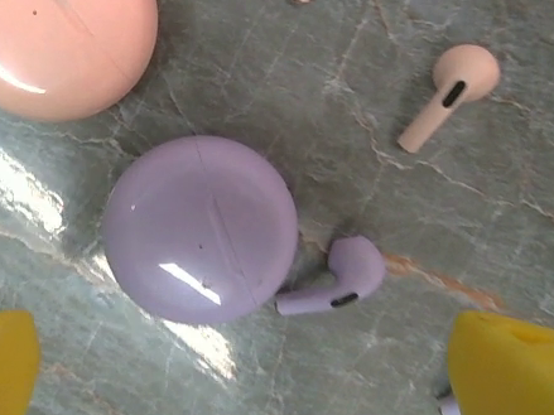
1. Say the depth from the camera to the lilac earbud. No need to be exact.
13 centimeters
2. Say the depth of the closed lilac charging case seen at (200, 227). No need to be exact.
12 centimeters
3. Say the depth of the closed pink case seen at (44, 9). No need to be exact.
11 centimeters
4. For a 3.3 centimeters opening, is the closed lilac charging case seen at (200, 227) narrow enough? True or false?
false
